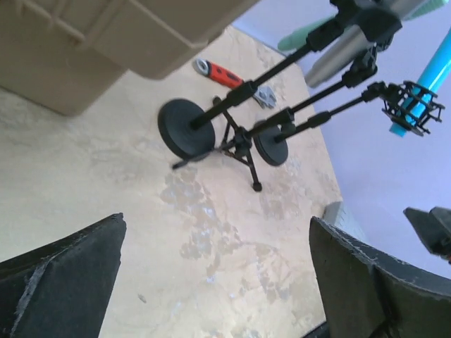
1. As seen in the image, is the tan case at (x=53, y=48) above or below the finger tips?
Above.
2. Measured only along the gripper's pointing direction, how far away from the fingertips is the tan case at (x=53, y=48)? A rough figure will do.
Around 18 centimetres.
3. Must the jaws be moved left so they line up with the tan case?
Yes.
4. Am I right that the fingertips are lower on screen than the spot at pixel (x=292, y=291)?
No.
